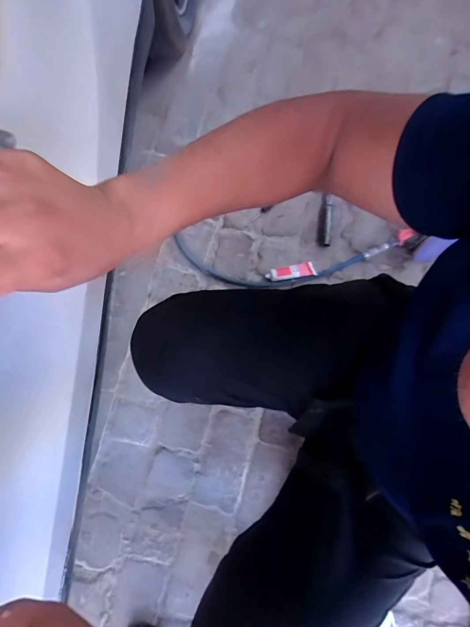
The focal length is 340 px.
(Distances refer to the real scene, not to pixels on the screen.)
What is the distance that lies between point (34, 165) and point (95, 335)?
421mm

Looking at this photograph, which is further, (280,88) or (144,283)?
(280,88)

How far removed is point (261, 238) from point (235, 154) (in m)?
0.69

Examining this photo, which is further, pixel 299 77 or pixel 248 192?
pixel 299 77

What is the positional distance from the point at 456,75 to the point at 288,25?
1.971ft

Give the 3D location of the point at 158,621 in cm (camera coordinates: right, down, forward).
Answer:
(-18.3, 74.0, 81.3)

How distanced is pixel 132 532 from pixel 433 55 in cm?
171.6

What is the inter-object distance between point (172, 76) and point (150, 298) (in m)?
0.70

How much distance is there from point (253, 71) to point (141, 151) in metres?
0.50

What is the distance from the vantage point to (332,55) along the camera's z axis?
46.46 inches

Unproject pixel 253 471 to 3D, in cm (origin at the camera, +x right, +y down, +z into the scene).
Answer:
(4.8, 41.0, 87.4)

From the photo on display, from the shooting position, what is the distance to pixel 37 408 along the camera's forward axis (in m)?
0.46

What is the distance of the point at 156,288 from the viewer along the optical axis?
0.97m

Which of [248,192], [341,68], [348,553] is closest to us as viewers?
[248,192]

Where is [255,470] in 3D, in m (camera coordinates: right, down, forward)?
(0.054, 0.408, 0.875)

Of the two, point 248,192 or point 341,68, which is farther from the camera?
point 341,68

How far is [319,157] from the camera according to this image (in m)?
0.34

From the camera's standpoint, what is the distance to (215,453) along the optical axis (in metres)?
0.88

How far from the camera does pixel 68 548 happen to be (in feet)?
1.88

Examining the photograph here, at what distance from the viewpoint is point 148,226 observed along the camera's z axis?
11.79 inches

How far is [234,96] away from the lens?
1.14m

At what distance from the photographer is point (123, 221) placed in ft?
0.94

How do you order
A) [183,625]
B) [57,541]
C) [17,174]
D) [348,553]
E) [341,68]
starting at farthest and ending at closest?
1. [341,68]
2. [183,625]
3. [57,541]
4. [348,553]
5. [17,174]
